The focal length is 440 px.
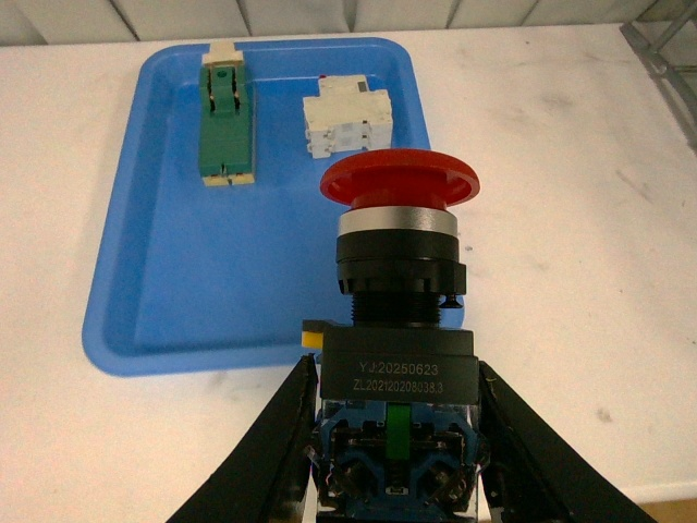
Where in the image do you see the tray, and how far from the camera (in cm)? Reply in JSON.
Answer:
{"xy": [143, 272], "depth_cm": 34.1}

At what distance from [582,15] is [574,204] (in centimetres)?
26.5

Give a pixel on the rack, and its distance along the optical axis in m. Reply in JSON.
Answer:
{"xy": [659, 47], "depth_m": 0.460}

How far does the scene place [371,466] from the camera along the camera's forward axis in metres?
0.079

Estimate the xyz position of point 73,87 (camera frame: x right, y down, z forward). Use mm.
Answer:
(-283, -186, 444)

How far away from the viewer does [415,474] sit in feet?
0.257

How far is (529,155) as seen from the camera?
0.411 metres

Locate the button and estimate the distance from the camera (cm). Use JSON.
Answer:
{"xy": [399, 283], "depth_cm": 8.4}

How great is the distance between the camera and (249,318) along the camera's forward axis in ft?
1.065

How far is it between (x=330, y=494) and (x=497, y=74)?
0.484 metres

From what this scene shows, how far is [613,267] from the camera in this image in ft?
1.167

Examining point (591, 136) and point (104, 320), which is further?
point (591, 136)

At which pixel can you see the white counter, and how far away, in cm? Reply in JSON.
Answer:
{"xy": [567, 218], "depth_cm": 37.8}

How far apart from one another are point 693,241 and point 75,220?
0.528 m

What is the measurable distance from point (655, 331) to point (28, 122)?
58.7 centimetres

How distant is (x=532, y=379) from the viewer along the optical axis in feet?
1.017

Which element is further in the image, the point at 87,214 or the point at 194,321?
the point at 87,214

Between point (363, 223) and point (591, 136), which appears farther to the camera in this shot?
point (591, 136)

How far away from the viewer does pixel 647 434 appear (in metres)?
0.293

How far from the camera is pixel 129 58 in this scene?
46.3 cm

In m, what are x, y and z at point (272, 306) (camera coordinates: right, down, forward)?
(-0.057, 0.029, 0.328)
